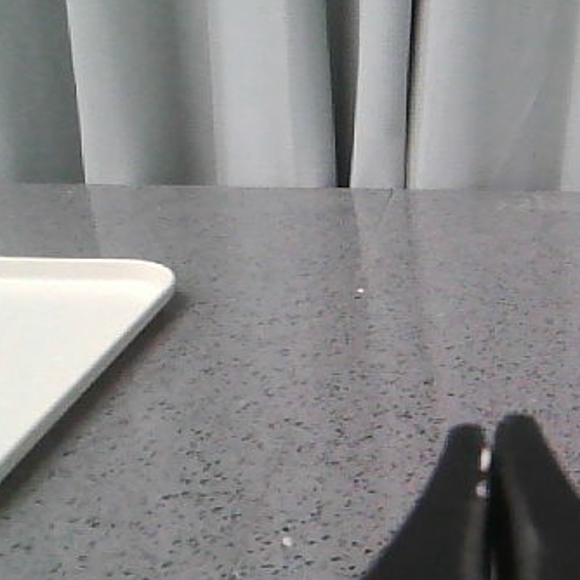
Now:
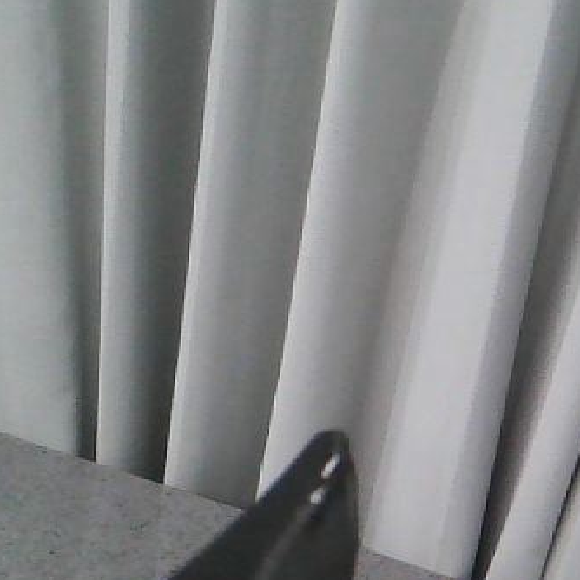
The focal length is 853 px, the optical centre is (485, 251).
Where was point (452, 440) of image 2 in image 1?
[276, 28]
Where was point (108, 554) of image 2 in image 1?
out of view
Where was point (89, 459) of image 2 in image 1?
out of view
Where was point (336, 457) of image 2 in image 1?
on the gripper
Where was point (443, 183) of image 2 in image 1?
out of view
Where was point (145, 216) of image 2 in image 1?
out of view
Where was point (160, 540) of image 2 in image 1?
out of view
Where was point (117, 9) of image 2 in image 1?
out of view
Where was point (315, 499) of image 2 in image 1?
on the gripper
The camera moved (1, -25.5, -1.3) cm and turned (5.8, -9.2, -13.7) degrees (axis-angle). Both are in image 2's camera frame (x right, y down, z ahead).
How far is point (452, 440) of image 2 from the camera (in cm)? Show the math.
Same point in image 1: (276, 28)
Lens distortion: small
With the camera's turn undone = (276, 28) rotated by (-5.8, 9.2, 13.7) degrees = (464, 96)
Shift in y = 96 - 440 = -344 px
Pixels from centre = 96 - 251 = -155 px
Depth = (focal length · move down - pixels from centre · move ahead) / shift = (853 · (-25.5) - (-155) · (-1.3)) / (-344) = (-21751.5 - 201.5) / (-344) = -21953 / (-344) = 63.8 cm
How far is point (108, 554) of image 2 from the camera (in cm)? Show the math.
Same point in image 1: out of view, so can't triangulate
Depth ≈ 62.3 cm
